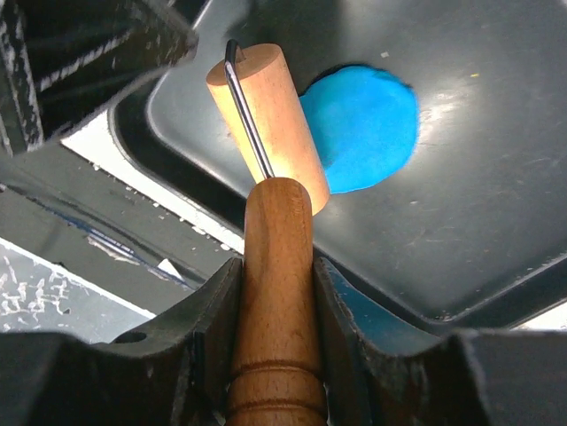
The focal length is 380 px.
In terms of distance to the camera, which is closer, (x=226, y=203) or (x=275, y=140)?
(x=275, y=140)

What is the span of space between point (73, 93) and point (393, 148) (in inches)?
7.26

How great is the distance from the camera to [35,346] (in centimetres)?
3.3

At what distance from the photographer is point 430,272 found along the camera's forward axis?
31.9 cm

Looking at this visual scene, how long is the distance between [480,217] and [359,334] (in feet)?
0.808

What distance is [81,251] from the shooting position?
1.062ft

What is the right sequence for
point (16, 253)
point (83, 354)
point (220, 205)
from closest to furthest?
point (83, 354), point (220, 205), point (16, 253)

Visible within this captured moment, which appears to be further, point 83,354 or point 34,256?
point 34,256

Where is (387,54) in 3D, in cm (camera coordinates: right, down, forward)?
(5.9, -9.0, 22.0)

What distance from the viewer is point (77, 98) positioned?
131 mm

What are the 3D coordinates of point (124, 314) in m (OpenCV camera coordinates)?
(-0.157, 0.100, 0.372)

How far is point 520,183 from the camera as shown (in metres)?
0.264

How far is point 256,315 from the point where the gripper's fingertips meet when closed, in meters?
0.039

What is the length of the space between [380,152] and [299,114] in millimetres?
76

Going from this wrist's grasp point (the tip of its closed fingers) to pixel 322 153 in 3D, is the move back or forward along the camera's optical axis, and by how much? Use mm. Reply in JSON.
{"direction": "forward", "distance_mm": 105}

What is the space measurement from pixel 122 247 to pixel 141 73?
0.205m

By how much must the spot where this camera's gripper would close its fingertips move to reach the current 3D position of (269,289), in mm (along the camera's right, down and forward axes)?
(-2, 4, -31)

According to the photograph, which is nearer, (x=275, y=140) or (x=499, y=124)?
(x=275, y=140)

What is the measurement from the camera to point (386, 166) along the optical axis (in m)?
0.255

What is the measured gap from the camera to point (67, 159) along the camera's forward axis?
0.274 metres

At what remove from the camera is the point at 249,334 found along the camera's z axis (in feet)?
0.350

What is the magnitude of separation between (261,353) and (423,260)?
243mm

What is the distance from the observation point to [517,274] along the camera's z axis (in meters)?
0.315

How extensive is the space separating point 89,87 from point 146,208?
17.2 centimetres

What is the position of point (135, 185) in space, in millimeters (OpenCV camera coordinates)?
(-111, -20, 284)

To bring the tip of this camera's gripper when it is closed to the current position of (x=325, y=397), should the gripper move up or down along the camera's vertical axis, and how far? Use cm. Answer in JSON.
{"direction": "down", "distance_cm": 2.9}

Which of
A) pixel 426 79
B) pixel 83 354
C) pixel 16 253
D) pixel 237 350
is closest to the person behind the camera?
pixel 83 354
